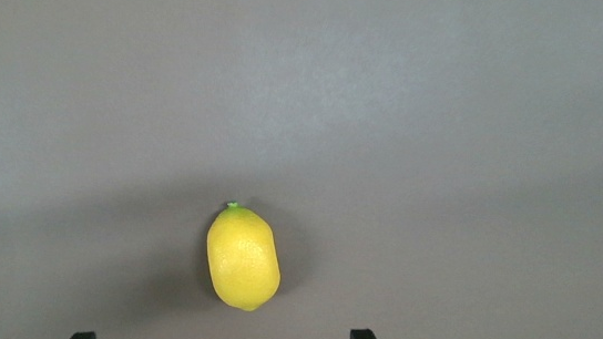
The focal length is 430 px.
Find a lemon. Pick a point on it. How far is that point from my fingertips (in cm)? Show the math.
Where the fingertips would meet: pixel (224, 336), depth: about 16.4 cm
Lemon: pixel (244, 256), depth: about 34.0 cm
Forward = object depth - fingertip depth = 34.0 - 16.4 = 17.6 cm
Right of the fingertips: about 0.4 cm
Down from the fingertips: about 0.1 cm
Distance = sqrt(forward^2 + right^2 + down^2) = sqrt(17.6^2 + 0.4^2 + 0.1^2) = 17.6 cm
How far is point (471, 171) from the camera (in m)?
0.388
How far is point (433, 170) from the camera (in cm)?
38.8
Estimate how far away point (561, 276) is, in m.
0.397
